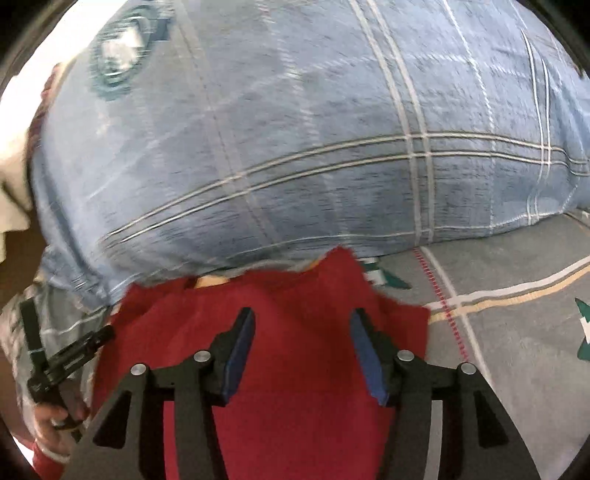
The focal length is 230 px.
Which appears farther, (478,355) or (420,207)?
(420,207)

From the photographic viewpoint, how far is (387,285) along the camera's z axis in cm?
18.8

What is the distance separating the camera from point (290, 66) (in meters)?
0.141

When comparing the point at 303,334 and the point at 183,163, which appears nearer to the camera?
the point at 303,334

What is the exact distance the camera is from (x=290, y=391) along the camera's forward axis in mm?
130

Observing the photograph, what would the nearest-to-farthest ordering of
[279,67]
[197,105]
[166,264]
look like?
[279,67] < [197,105] < [166,264]

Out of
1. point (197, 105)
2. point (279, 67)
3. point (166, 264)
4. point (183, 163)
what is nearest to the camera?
point (279, 67)

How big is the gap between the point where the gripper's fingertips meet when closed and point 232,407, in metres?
0.092

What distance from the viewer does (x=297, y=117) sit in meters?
0.164

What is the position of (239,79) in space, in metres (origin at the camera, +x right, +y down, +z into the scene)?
(-0.049, -0.145, 0.152)

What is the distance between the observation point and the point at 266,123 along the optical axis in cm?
17.1

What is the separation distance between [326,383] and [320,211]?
0.145m

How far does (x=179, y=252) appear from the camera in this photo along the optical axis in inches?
10.51

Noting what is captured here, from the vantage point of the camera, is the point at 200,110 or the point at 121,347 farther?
the point at 121,347

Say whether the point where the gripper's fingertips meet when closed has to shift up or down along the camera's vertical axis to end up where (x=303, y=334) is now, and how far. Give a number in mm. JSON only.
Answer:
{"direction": "down", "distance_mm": 28}

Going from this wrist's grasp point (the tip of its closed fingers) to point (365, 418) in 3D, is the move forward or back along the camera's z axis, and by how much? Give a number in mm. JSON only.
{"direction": "back", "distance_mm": 24}

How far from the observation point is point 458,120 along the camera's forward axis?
12.9 centimetres

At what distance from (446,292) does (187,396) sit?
189 millimetres

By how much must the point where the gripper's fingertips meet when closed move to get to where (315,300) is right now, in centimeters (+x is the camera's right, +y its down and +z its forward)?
(1.4, 0.6, 5.3)

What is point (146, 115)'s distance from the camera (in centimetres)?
17.7

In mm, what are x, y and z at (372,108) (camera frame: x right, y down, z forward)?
(60, -110, 147)

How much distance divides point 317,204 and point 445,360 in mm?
168

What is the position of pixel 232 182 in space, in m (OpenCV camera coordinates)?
(-0.061, -0.062, 0.203)

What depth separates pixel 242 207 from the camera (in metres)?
0.217

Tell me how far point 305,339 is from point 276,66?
21.7cm

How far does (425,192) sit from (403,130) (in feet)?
0.191

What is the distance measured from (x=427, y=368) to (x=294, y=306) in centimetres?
13.1
